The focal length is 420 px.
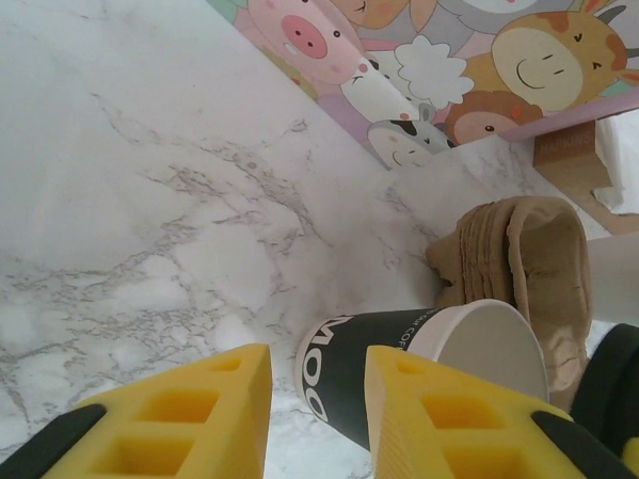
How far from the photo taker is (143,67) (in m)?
0.210

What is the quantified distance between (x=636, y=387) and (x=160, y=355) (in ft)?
0.627

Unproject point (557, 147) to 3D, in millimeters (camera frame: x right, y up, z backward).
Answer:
(237, 92, -413)

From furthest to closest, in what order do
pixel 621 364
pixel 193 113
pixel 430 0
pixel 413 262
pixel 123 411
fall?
1. pixel 413 262
2. pixel 193 113
3. pixel 430 0
4. pixel 621 364
5. pixel 123 411

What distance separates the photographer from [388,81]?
229 mm

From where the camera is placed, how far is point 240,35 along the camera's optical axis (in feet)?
0.800

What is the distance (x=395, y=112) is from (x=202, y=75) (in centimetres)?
11.3

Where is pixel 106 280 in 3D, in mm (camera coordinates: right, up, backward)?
(-99, -19, -191)

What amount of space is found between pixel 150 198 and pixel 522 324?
0.616 feet

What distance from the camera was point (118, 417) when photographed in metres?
0.061

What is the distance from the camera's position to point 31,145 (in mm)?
179

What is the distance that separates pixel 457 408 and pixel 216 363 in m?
0.045

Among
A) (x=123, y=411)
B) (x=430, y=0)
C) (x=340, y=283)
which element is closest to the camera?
(x=123, y=411)

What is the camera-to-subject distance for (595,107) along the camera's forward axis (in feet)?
1.092

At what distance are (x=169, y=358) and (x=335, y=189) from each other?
144 mm

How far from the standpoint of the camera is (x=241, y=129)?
23.9 centimetres

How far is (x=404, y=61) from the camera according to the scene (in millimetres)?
213

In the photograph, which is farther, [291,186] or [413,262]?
[413,262]

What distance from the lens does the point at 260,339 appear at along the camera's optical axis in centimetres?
23.4

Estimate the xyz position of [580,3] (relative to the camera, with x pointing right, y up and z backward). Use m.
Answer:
(0.099, 0.089, -0.156)

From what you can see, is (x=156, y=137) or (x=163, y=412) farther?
(x=156, y=137)

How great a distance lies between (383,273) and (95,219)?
18.4 centimetres

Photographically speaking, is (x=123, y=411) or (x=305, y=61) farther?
(x=305, y=61)
